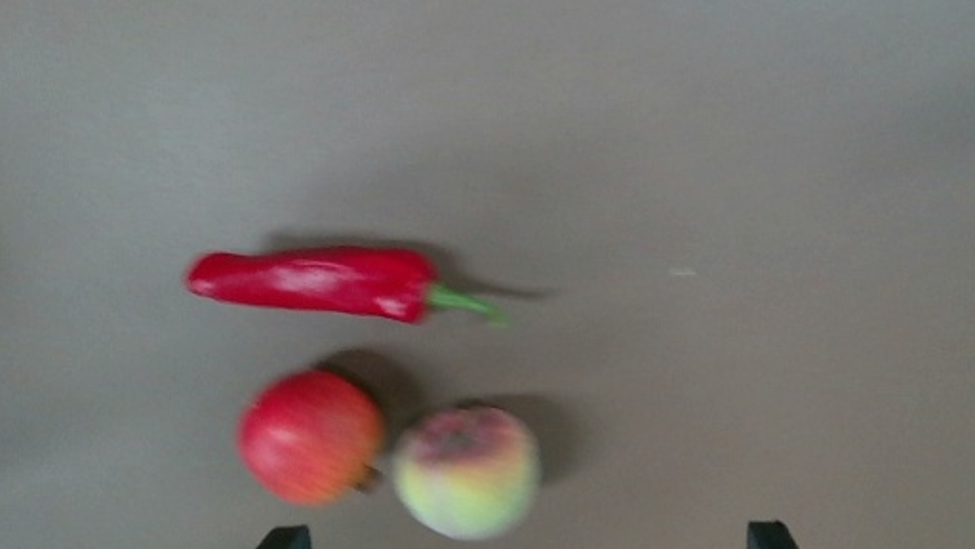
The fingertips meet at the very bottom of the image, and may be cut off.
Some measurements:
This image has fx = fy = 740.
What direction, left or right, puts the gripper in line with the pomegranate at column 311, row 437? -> The answer is left.
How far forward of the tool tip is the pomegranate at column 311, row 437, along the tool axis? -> 0.237 meters from the fingertips.
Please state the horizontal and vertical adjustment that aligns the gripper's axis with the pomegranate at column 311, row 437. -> Shift 0.135 meters to the left and 0.061 meters down.
